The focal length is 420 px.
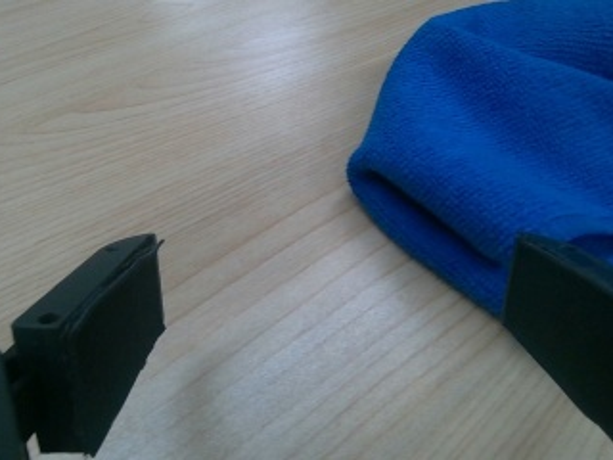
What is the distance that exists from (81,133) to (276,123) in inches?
3.32

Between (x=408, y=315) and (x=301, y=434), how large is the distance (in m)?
0.050

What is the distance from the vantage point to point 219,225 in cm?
15.2

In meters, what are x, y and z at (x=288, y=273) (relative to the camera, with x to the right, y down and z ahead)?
(-0.006, 0.015, 0.143)

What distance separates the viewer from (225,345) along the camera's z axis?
0.128m

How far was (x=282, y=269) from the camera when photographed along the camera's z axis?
0.472 ft

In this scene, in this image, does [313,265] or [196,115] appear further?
[196,115]

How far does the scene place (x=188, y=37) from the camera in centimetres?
21.5

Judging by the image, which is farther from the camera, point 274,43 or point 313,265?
point 274,43

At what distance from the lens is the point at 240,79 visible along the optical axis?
0.198 metres

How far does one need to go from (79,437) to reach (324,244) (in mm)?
101

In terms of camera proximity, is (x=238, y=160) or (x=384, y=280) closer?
(x=384, y=280)

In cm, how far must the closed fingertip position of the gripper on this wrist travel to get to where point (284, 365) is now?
3.7

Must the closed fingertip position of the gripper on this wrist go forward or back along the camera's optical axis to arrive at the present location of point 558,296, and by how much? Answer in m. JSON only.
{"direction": "back", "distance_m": 0.037}

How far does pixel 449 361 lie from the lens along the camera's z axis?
129mm

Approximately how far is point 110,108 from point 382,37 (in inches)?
5.61

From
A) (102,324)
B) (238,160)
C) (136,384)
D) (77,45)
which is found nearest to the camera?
(102,324)

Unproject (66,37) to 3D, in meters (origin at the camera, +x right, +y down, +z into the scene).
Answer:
(-0.126, -0.101, 0.212)

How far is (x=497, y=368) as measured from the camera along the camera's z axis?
0.424 feet

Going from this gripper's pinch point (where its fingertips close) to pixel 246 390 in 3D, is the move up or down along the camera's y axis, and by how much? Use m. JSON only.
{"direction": "down", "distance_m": 0.040}

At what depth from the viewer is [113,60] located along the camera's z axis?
0.665 feet

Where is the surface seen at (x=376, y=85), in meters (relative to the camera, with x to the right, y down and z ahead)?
(0.033, -0.069, 0.200)

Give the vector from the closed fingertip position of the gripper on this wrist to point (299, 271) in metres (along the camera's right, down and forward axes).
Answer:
(-0.007, 0.007, 0.030)

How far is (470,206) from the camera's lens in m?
0.109

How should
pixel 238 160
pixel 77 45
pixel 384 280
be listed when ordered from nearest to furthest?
1. pixel 384 280
2. pixel 238 160
3. pixel 77 45

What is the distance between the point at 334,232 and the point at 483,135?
6.0cm
